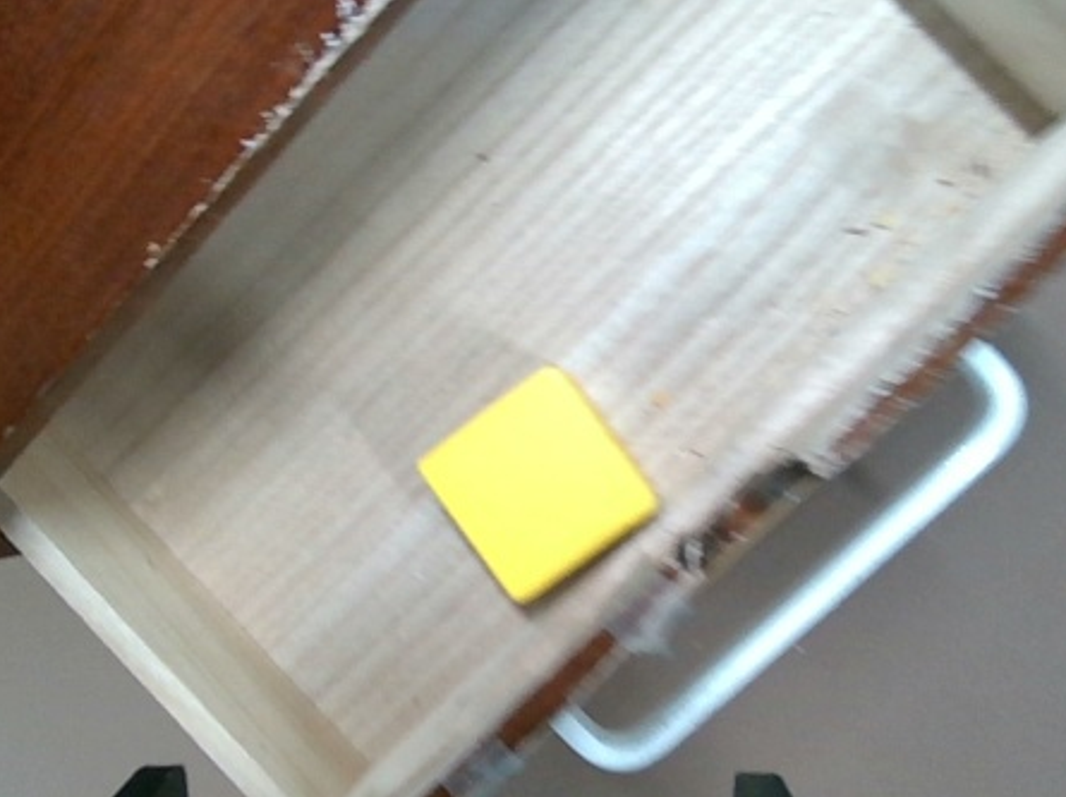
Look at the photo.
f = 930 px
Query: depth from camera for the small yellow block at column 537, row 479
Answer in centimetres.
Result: 25.5cm.
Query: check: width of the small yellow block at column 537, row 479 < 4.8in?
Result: Yes.
